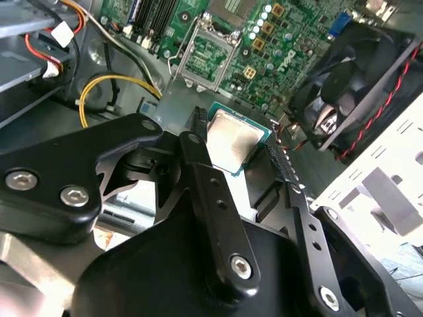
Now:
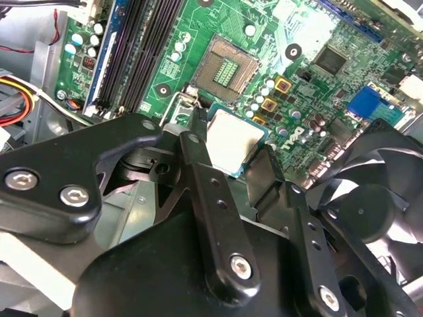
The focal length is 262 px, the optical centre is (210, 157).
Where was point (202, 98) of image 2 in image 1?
[215, 23]
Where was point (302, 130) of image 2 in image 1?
[294, 53]
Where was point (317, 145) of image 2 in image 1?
[306, 67]
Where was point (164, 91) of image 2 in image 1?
[185, 17]
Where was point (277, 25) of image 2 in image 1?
out of view
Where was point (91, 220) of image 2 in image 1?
on the gripper
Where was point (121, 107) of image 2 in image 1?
[151, 31]
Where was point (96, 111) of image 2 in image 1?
[132, 30]
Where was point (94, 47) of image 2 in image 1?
out of view
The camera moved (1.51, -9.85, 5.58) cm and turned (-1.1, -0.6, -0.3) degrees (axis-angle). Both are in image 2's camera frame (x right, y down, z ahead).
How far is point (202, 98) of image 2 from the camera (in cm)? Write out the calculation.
Same point in image 1: (215, 23)
Lens distortion: small
Without the rotation = (215, 23) rotated by (1.1, 0.6, 0.3) degrees = (219, 17)
Disparity in y = 17 − 98 = -81 px
Pixels from centre = 17 − 157 = -140 px
Depth = (focal length × move down − pixels from centre × move ahead) ÷ disparity = (262 × (-9.85) − (-140) × 5.58) ÷ (-81) = (-2580.7 − (-781.2)) ÷ (-81) = -1799.5 ÷ (-81) = 22.2 cm
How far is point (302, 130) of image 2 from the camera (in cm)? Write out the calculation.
Same point in image 1: (294, 53)
Lens distortion: small
Without the rotation = (294, 53) rotated by (1.1, 0.6, 0.3) degrees = (298, 47)
Disparity in y = 47 − 130 = -83 px
Pixels from centre = 47 − 157 = -110 px
Depth = (focal length × move down − pixels from centre × move ahead) ÷ disparity = (262 × (-9.85) − (-110) × 5.58) ÷ (-83) = (-2580.7 − (-613.8)) ÷ (-83) = -1966.9 ÷ (-83) = 23.7 cm
